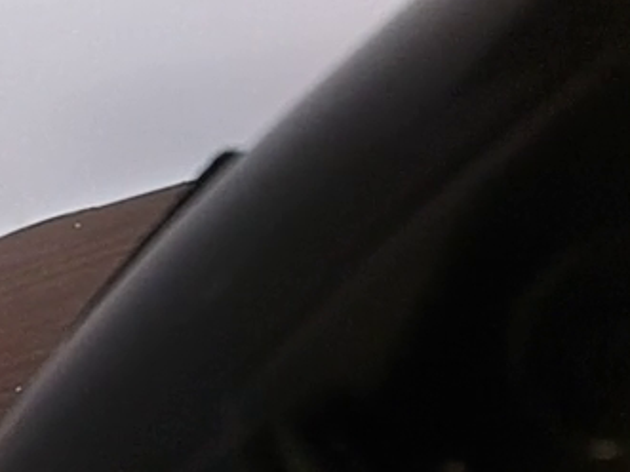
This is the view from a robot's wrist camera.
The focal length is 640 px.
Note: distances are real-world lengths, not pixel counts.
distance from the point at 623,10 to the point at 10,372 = 40 centimeters
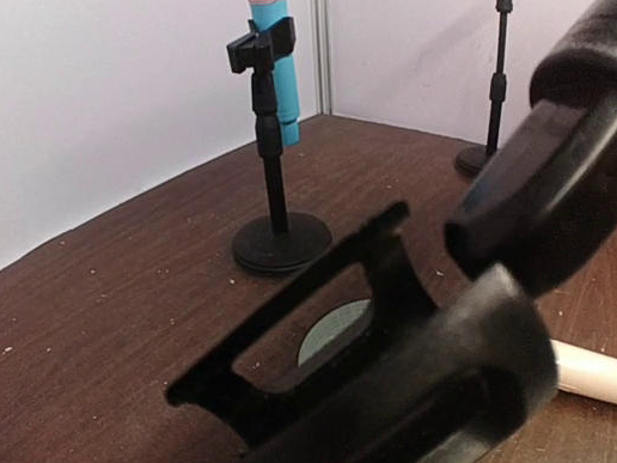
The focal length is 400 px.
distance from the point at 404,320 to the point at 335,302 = 29 centimeters
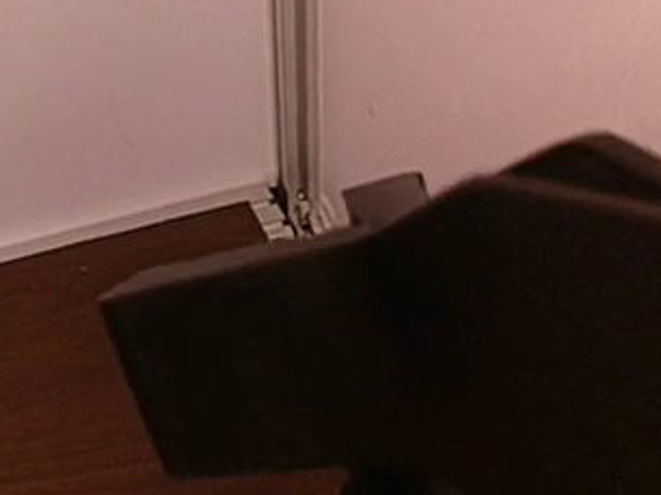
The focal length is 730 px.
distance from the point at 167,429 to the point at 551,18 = 26 centimeters
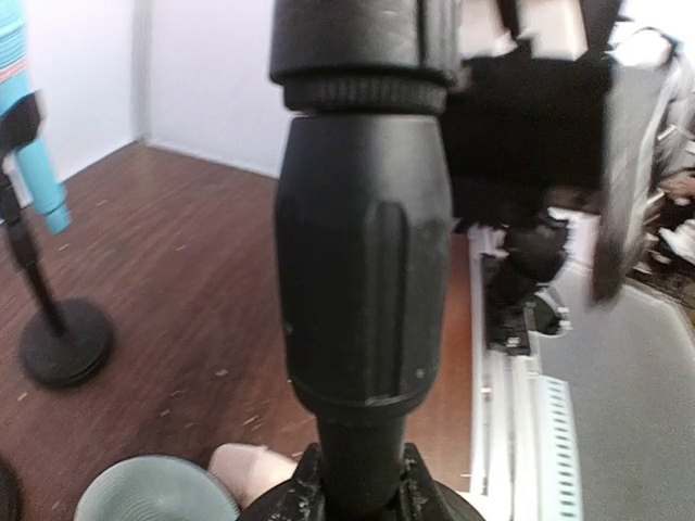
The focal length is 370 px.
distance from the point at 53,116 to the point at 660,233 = 161 centimeters
